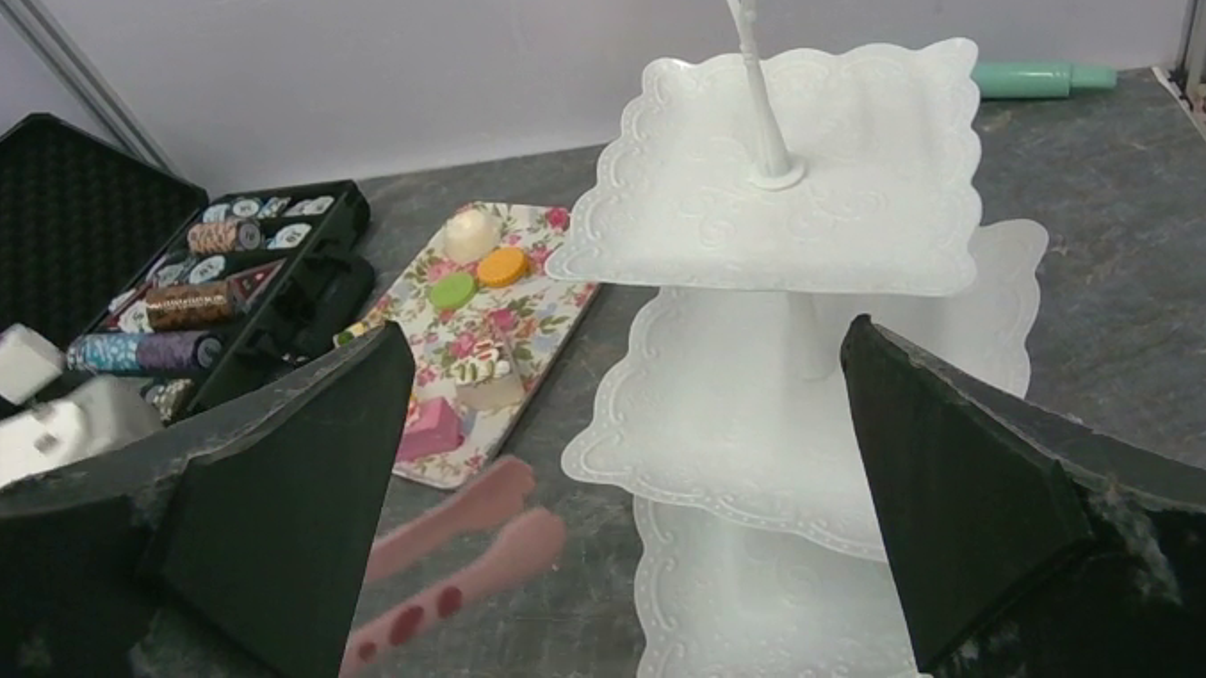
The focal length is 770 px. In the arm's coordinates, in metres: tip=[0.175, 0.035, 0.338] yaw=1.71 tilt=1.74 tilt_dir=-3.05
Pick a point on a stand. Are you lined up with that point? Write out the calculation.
Stand: at (809, 162)
Going straight down, the gripper lands: below the image
Gap right in the image ≈ 0.051 m
Gap up in the image ≈ 0.153 m
Image right, in the arm's axes = (cos(yaw), sin(yaw)) = (cos(1.71), sin(1.71)) = (-0.139, 0.990)
Image up, in the arm's axes = (-sin(yaw), cos(yaw)) = (-0.990, -0.139)
Move = gap right × image right + gap up × image up = 0.051 × (-0.139, 0.990) + 0.153 × (-0.990, -0.139) = (-0.159, 0.029) m
Target = tip + move = (0.175, 0.035) + (-0.159, 0.029) = (0.016, 0.064) m
Length of the move = √((-0.159)² + 0.029²) = 0.162 m
Lined up (within 0.02 m)? 0.162 ≥ 0.02, so no
